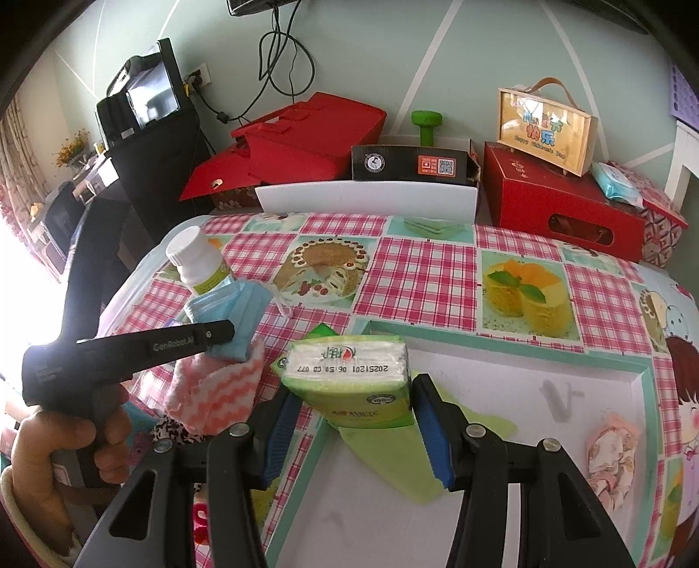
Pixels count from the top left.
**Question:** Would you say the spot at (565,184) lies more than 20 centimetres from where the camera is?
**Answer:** Yep

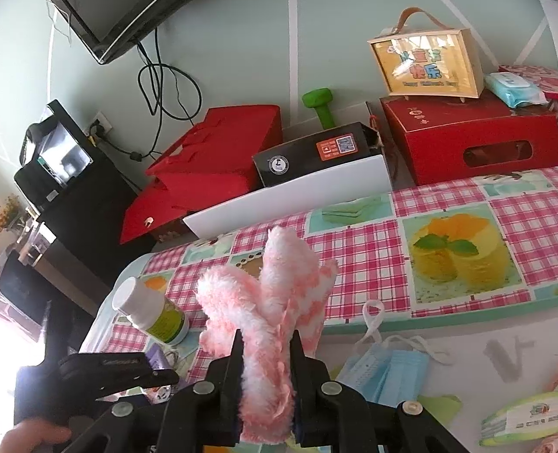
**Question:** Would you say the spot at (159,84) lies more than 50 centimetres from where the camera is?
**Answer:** Yep

